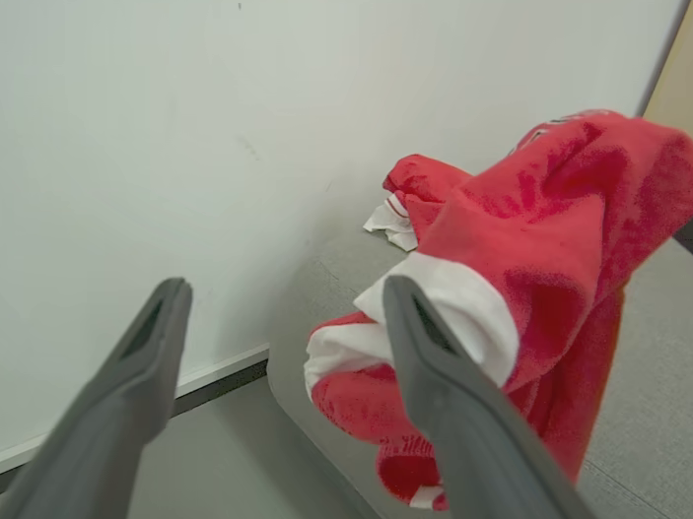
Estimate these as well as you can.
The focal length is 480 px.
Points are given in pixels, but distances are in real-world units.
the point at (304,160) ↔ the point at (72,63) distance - 13.6 in.
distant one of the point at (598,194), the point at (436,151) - The point at (436,151).
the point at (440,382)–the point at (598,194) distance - 4.3 in.
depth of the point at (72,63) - 17.0 in.
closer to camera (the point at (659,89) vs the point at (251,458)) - The point at (251,458).
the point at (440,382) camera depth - 3.4 in.
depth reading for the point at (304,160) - 27.9 in.
